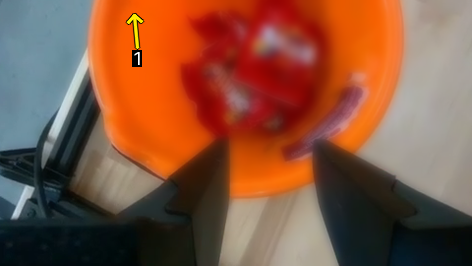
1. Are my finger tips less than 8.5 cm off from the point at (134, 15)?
no
